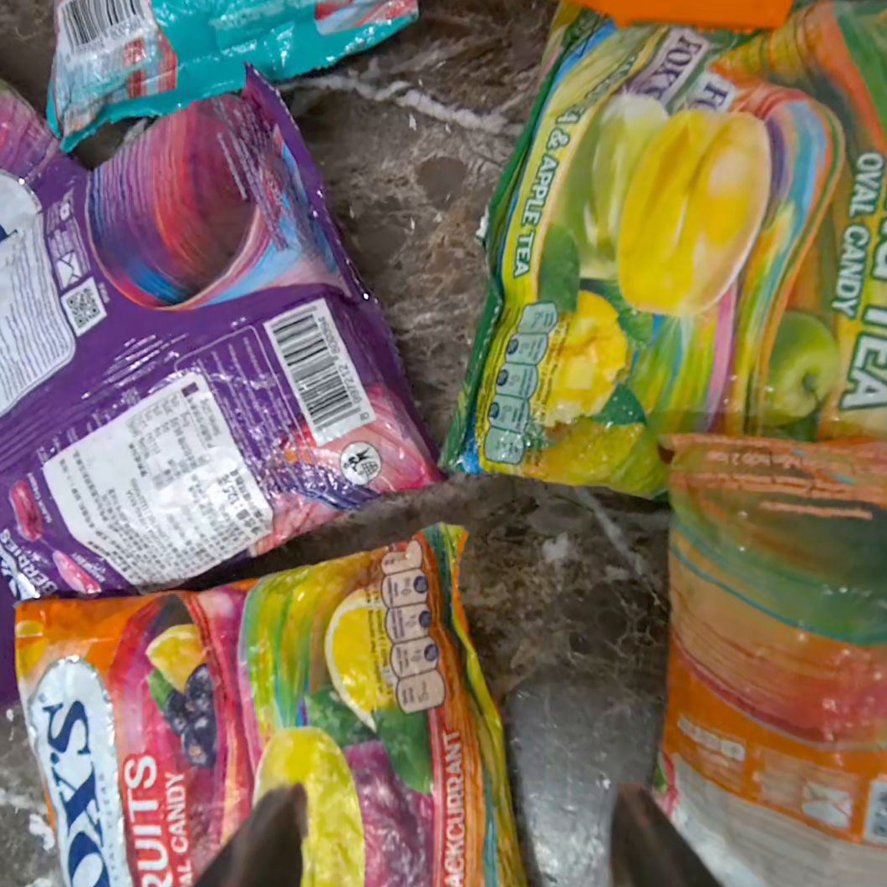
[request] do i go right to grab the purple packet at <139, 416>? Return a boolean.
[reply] False
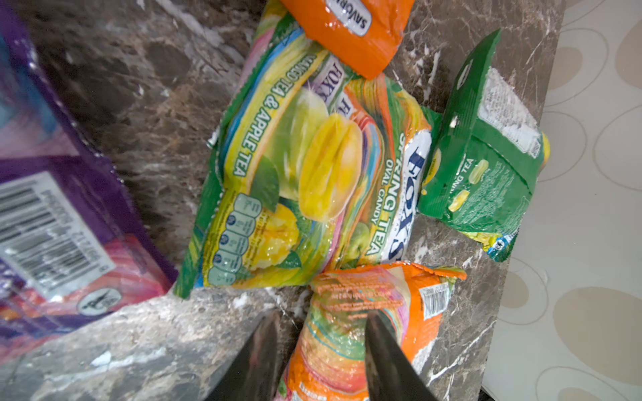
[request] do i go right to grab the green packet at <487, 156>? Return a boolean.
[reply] True
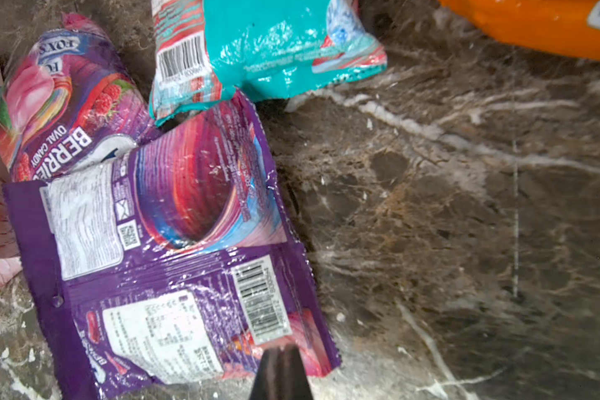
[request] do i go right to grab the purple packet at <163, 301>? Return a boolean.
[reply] False
